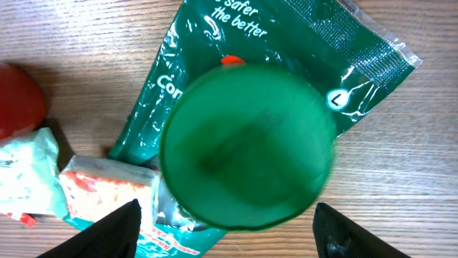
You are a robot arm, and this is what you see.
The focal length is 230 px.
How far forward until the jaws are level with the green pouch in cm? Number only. 7.7
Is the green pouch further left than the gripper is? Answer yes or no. no
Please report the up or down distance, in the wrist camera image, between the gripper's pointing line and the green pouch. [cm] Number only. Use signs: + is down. -6.3
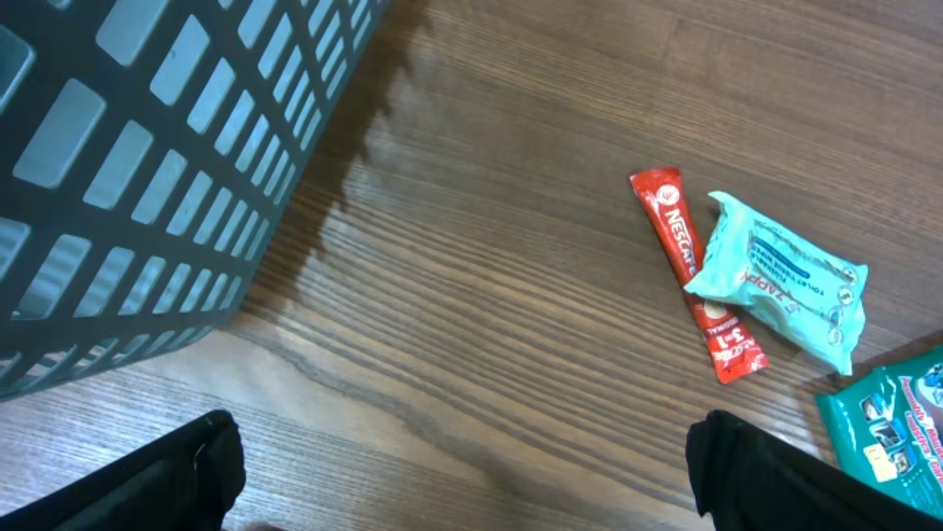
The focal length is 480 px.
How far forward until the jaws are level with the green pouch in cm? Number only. 16.8
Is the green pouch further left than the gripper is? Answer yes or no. no
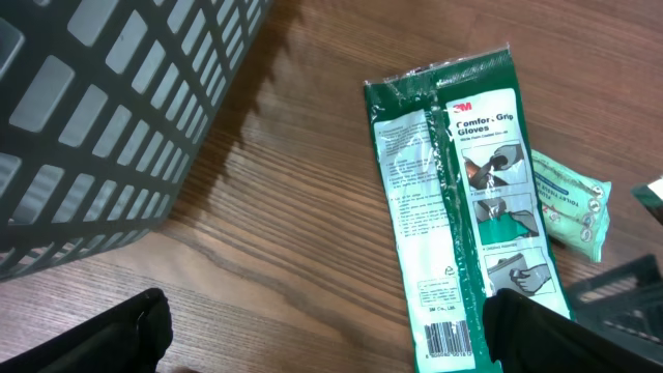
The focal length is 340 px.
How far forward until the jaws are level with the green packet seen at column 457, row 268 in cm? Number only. 17.1
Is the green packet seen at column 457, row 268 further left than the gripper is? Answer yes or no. no
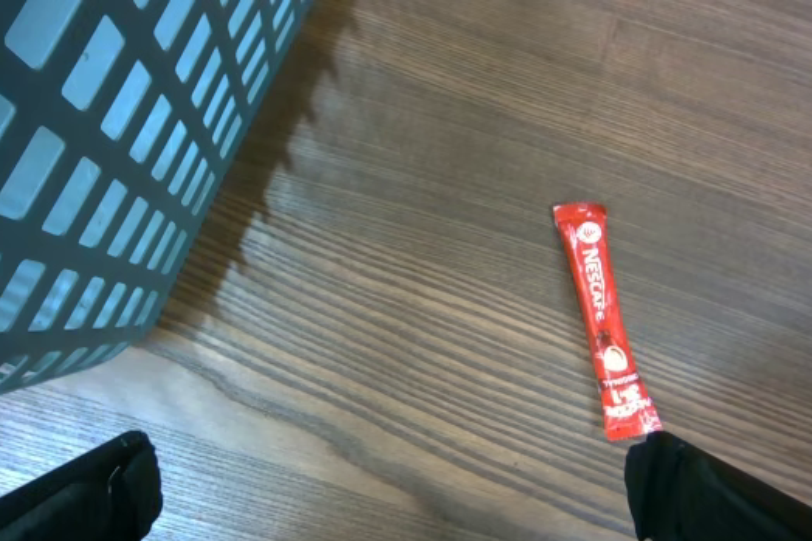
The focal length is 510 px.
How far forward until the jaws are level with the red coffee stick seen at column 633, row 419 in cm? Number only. 17.4
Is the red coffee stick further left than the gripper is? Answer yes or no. no
